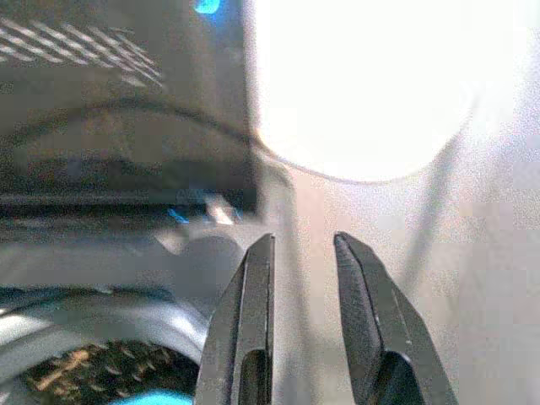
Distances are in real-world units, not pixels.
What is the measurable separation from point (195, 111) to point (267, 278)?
201 millimetres

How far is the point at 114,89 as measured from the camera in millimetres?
261

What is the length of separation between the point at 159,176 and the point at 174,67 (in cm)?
8.8

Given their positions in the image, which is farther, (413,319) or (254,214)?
(254,214)

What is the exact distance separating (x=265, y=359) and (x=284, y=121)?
0.685 feet

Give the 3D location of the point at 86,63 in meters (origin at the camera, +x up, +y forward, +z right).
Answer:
(0.101, 0.255, -0.138)

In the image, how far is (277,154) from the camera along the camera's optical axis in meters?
0.267

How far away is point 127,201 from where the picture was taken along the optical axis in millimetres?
298

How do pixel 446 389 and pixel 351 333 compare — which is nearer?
pixel 446 389

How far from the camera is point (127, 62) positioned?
0.826 feet

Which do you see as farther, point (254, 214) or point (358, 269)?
point (254, 214)

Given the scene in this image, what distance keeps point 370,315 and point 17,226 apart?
0.352m

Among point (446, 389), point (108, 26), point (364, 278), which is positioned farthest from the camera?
point (108, 26)

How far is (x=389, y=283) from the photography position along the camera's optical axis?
8.3 centimetres

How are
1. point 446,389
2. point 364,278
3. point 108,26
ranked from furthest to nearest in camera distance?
point 108,26, point 364,278, point 446,389

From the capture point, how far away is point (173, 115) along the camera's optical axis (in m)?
0.263

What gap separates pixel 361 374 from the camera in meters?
0.077

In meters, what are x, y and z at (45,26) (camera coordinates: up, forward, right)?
(0.124, 0.246, -0.162)

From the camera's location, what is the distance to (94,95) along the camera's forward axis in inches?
10.43

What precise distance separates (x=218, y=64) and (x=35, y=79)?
0.146 meters

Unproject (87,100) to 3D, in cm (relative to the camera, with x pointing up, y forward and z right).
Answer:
(7.7, 26.7, -14.3)

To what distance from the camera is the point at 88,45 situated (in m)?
0.250

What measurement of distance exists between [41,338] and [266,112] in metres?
0.393
